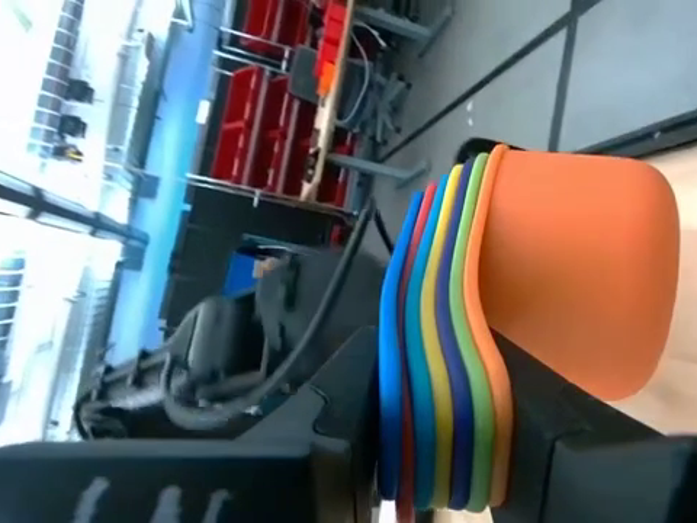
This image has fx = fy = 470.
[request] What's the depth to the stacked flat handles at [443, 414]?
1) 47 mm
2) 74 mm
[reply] 2)
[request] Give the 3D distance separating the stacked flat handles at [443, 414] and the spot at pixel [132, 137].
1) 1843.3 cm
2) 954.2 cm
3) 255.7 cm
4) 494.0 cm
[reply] 4)
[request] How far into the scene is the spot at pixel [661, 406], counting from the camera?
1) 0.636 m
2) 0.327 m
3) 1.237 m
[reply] 2)
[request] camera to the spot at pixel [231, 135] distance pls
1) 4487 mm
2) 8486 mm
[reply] 1)
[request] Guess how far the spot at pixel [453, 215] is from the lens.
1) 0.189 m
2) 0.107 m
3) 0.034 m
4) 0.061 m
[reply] 2)
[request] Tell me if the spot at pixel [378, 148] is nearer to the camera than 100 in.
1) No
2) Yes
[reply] 1)
